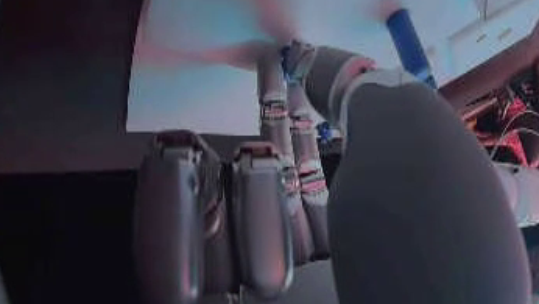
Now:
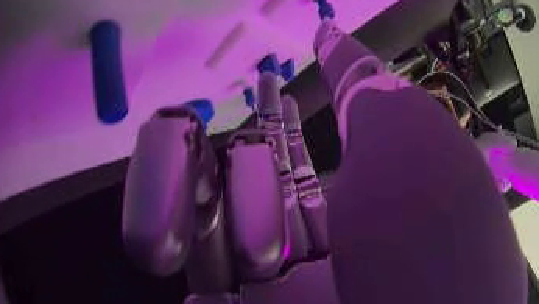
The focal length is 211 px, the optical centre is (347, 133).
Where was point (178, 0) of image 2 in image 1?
[425, 15]
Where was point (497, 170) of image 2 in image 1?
out of view
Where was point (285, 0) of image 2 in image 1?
[464, 36]
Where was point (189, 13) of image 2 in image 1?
[421, 26]
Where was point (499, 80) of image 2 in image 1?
out of view
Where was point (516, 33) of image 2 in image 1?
out of view
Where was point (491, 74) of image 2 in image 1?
out of view
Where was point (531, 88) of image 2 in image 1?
out of view
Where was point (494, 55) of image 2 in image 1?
out of view
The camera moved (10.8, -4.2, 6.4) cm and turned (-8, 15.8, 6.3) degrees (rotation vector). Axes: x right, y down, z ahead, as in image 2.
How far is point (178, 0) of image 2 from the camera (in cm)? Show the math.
Same point in image 1: (425, 15)
Lens distortion: too large to triangulate
Depth by eye ≈ 8.9 cm
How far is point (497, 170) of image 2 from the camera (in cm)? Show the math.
Same point in image 1: out of view, so can't triangulate
Depth by eye ≈ 44.3 cm
